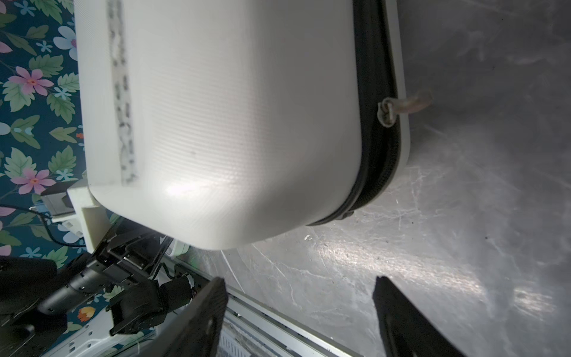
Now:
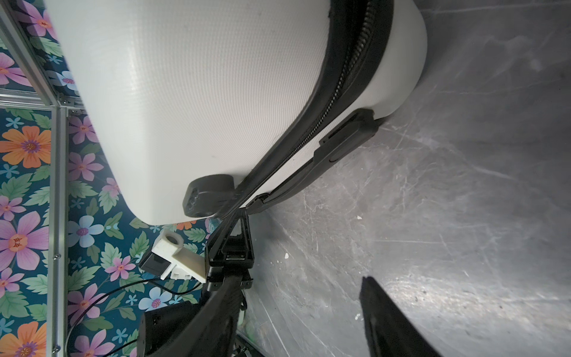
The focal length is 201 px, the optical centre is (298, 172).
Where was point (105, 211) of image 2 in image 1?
[13, 109]
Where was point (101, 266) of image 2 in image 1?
[5, 174]
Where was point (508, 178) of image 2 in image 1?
[442, 136]
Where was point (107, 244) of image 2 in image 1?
[15, 150]
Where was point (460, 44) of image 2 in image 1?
[441, 26]
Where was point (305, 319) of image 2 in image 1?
[257, 243]
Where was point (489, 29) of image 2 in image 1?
[463, 20]
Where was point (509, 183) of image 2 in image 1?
[442, 140]
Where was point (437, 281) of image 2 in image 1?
[375, 208]
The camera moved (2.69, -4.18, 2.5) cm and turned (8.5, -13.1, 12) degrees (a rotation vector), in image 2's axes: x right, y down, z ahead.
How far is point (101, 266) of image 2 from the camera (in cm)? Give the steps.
Same point in image 1: (5, 174)
Lens distortion: small, but non-square pixels can throw off triangulation
Estimated depth ≈ 62.6 cm
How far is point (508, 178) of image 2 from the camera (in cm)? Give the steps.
Same point in image 1: (442, 136)
Lens distortion: small
Corrected for the turn = (442, 136) rotated by (-8.5, 13.1, -12) degrees = (510, 122)
Disparity in y = 122 − 178 = -56 px
Pixels from centre = 122 − 172 = -50 px
Depth = (focal length × move down − pixels from centre × move ahead) / disparity = (201 × (-4.18) − (-50) × 2.5) / (-56) = (-840.18 − (-125)) / (-56) = -715.18 / (-56) = 12.8 cm
